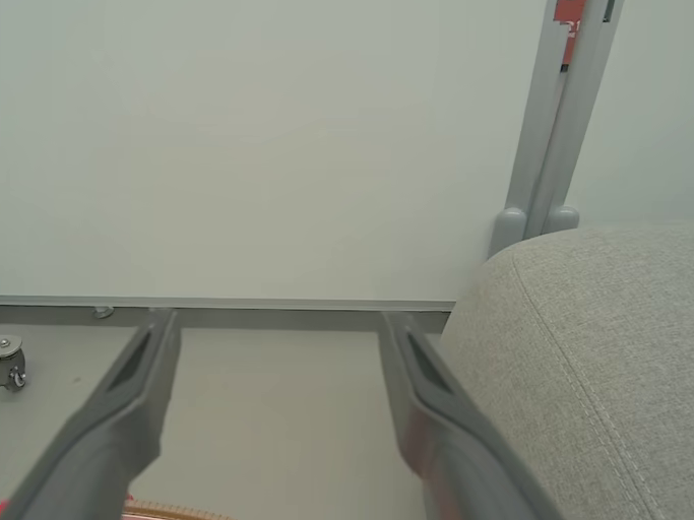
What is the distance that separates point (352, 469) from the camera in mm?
644

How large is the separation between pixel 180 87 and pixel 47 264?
0.393 m

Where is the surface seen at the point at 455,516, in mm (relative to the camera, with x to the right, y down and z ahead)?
(15, 36, 69)

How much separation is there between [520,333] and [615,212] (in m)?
0.467

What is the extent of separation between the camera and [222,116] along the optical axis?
682 millimetres

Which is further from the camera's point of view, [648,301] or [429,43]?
[429,43]

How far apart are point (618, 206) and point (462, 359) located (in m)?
0.446

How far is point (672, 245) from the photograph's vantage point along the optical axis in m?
0.416

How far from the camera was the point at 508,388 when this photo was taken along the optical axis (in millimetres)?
363

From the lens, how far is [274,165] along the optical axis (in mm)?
717

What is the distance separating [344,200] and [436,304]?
234 mm

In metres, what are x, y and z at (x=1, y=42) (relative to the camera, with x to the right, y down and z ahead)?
(-0.457, -0.295, 0.620)

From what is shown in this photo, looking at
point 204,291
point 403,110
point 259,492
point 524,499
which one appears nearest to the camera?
point 524,499

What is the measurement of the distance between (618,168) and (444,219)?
0.227 metres

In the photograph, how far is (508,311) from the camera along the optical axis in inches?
16.21

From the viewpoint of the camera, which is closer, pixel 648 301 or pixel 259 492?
pixel 648 301

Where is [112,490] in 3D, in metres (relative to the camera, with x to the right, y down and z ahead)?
(-0.036, 0.035, 0.068)

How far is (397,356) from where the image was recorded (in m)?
0.096

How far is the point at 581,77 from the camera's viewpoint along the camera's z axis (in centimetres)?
68.1

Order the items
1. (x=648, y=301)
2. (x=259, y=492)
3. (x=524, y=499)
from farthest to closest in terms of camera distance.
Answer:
(x=259, y=492)
(x=648, y=301)
(x=524, y=499)

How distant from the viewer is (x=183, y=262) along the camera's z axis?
2.589 feet

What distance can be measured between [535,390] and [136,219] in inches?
24.81
